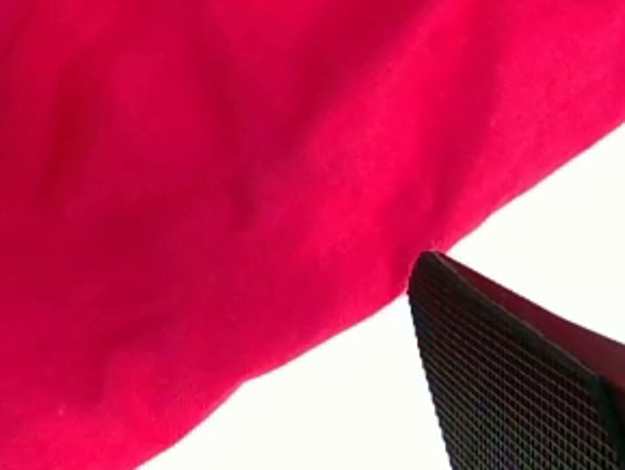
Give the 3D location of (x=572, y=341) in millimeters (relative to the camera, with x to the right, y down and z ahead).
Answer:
(31, 13, 110)

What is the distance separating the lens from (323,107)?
19.3cm

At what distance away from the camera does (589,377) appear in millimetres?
98

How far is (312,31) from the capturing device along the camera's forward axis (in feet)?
0.630

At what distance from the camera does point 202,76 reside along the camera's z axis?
190 millimetres

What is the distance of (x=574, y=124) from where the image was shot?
21.3 centimetres

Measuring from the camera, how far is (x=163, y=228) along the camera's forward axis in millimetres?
196

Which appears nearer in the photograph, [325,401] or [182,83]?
[182,83]

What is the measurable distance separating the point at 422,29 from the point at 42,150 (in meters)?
0.089

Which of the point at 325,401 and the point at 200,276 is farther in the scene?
the point at 325,401

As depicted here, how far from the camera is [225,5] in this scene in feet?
0.617

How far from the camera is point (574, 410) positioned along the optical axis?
3.95 inches

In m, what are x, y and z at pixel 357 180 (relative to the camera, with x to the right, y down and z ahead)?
(0.010, -0.013, 0.201)

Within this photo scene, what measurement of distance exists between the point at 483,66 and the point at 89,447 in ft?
0.415

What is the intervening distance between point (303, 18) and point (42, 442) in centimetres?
11.5

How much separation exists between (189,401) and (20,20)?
0.097 m

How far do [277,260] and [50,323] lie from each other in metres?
0.055

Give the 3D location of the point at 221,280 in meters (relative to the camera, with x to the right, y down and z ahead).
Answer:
(-0.022, 0.011, 0.201)

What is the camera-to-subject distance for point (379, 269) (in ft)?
0.695

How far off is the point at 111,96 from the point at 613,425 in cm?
13.1
